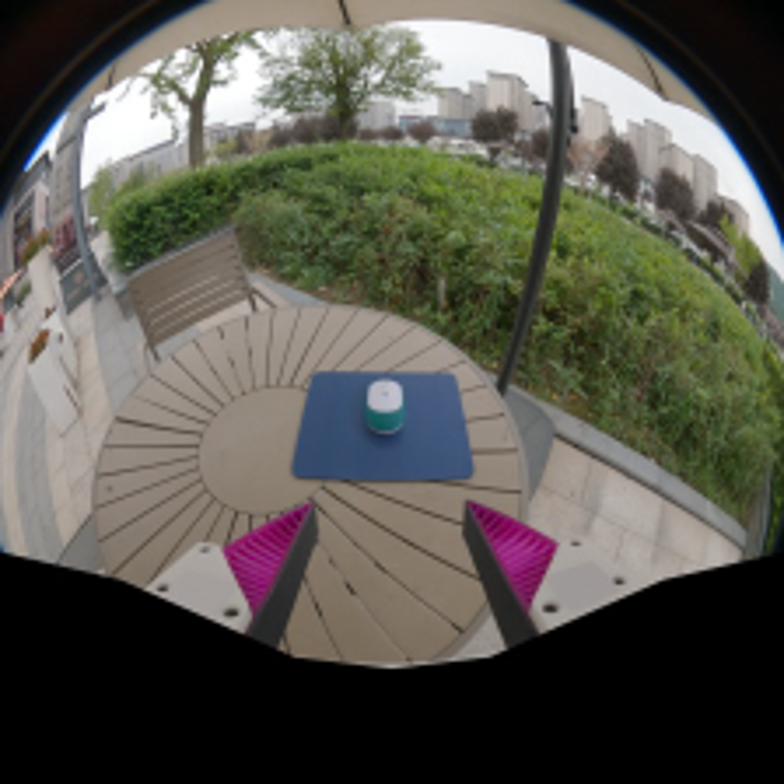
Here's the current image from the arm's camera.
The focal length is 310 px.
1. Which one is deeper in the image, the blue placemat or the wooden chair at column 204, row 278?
The wooden chair.
